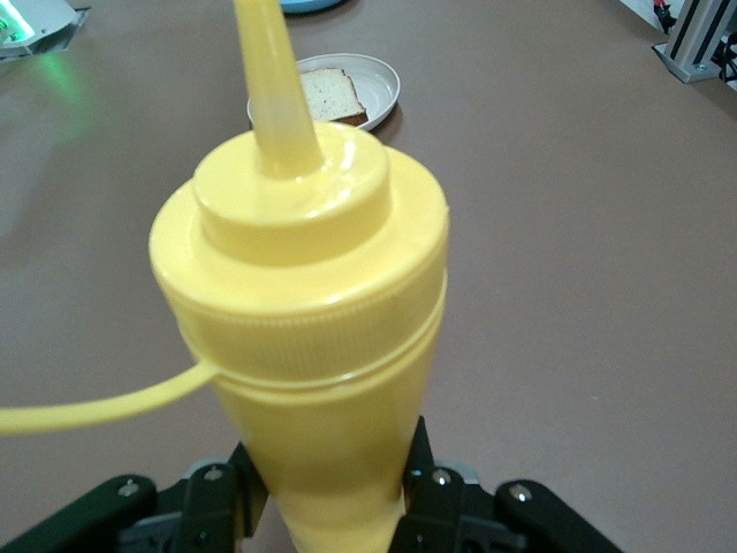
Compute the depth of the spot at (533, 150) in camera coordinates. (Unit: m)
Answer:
0.492 m
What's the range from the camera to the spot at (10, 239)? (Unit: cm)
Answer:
50.9 cm
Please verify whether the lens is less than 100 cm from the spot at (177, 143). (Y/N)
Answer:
Y
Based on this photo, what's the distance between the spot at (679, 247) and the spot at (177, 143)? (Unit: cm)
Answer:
58.2 cm
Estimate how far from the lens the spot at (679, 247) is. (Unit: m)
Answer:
0.392 m
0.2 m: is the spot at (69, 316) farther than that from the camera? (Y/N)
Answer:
Y
